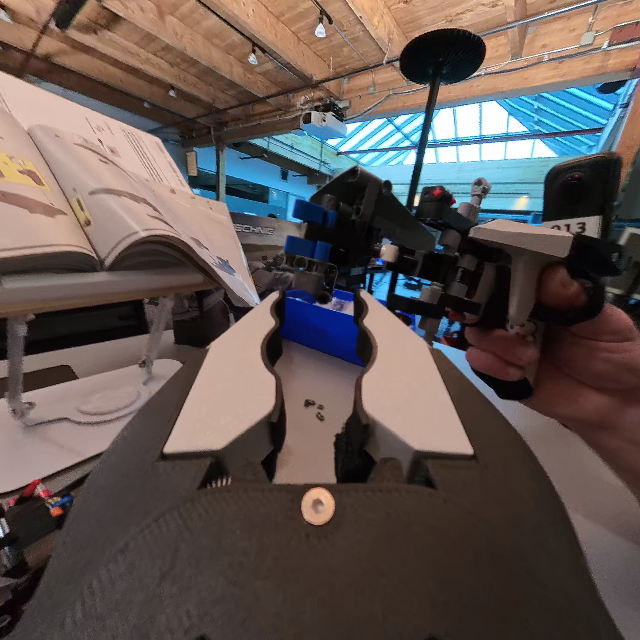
1. Checking: how far is the spot at [592, 457] from my camera right now?
14.3 inches.
2. Find the distance between the spot at [610, 584] and the spot at [387, 307].
12.1 inches.
3. By how much does the camera's distance to the spot at [374, 78] exceed its distance to the spot at [18, 306]?
153.5 inches.
4. I'd like the distance from the camera to the spot at [623, 97].
136.2 inches.
5. farther from camera: the spot at [226, 59] or the spot at [387, 307]?
The spot at [226, 59].
